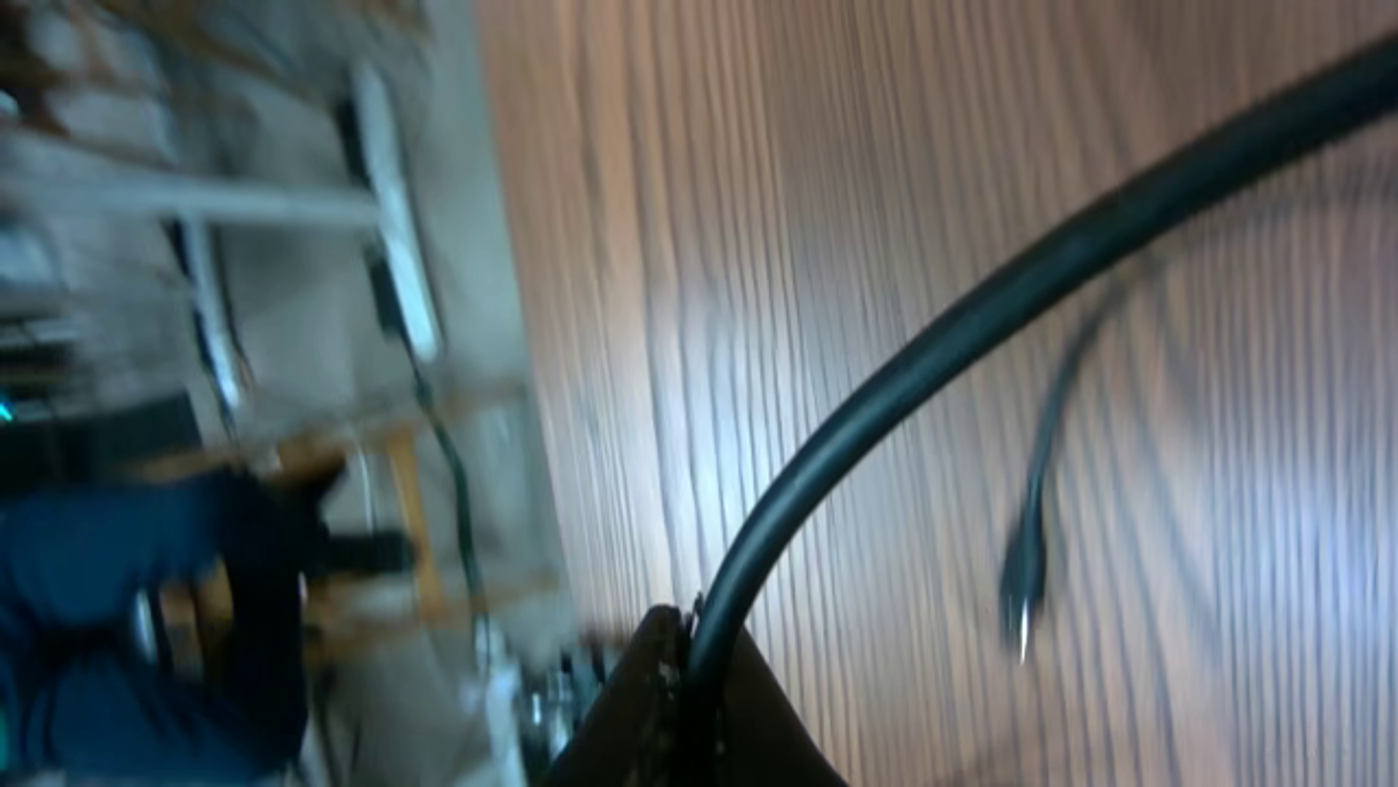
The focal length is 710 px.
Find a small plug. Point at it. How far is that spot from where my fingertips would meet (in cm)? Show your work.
Where the fingertips would meet: pixel (694, 646), depth: about 9.5 cm
Small plug: pixel (1027, 554), depth: about 24.0 cm
Ahead = object depth - fingertip depth = 24.0 - 9.5 = 14.5 cm
Right of the fingertips: about 11.2 cm
Down from the fingertips: about 2.0 cm
Total distance = sqrt(ahead^2 + right^2 + down^2) = sqrt(14.5^2 + 11.2^2 + 2.0^2) = 18.4 cm
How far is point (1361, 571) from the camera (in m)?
0.194
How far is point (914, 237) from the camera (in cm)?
24.4
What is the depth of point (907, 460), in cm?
25.7
